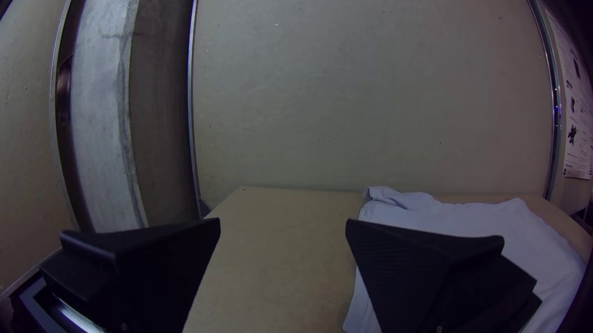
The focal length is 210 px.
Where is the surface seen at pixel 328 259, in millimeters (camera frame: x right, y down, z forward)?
(63, 126, 273)

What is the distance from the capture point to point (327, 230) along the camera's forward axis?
1.125ft

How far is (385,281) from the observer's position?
0.066 metres

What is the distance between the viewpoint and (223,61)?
1.735 feet

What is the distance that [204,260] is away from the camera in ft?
0.267

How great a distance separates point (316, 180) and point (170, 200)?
441 mm

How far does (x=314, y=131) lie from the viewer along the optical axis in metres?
0.548

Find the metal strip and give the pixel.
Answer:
(557, 115)

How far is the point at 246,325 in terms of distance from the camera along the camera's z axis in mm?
173

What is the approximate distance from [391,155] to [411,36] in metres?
0.345

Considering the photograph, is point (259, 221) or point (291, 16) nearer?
point (259, 221)

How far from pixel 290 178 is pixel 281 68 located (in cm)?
30.3

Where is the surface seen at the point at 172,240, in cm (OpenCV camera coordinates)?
(-3.6, 2.3, 6.0)

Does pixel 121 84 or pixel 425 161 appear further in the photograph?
pixel 425 161

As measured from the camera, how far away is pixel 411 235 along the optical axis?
0.062 m

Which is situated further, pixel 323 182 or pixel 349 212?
pixel 323 182

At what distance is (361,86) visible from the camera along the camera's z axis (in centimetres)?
49.1

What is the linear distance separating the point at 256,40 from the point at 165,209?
0.552 meters
